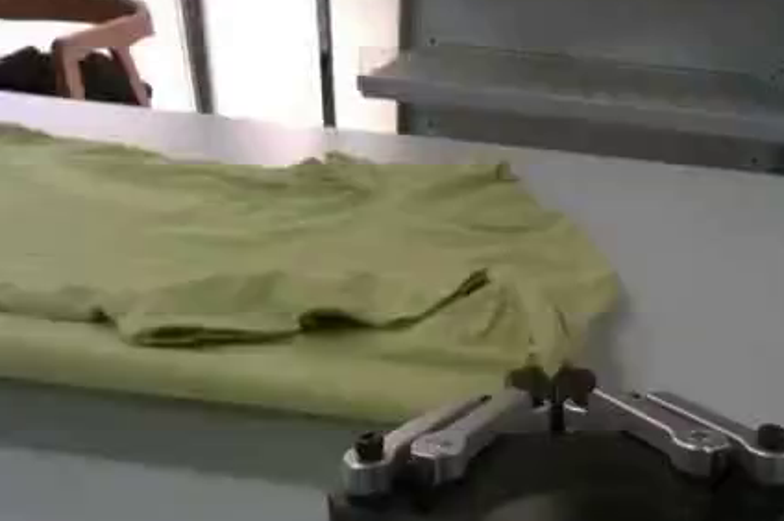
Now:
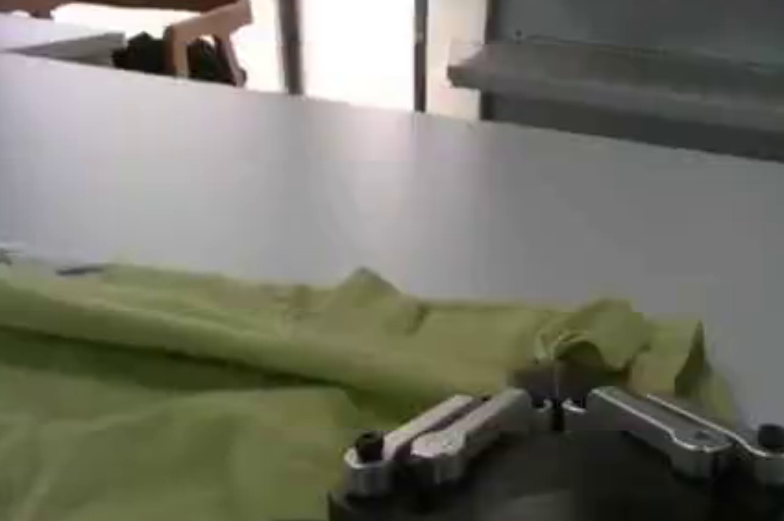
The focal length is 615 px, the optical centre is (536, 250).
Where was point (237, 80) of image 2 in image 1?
[141, 96]
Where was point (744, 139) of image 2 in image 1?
[658, 139]
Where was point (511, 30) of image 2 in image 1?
[425, 37]
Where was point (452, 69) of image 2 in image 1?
[363, 79]
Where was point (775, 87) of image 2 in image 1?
[682, 88]
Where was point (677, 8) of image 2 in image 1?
[587, 13]
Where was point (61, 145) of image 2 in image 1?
out of view
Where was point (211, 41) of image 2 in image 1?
[108, 55]
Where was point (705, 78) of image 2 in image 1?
[615, 81]
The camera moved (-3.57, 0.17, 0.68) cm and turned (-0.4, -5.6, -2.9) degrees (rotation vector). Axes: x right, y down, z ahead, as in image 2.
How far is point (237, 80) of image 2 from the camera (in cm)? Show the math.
Same point in image 1: (141, 96)
Lens distortion: small
With the camera's turn undone = (141, 96) rotated by (0.4, 5.6, 2.9) degrees = (228, 83)
Shift in x = 228 - 237 = -9 px, too small to triangulate
Estimated depth ≈ 165.3 cm
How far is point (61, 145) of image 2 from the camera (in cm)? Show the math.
Same point in image 1: out of view, so can't triangulate
Estimated depth ≈ 46.3 cm
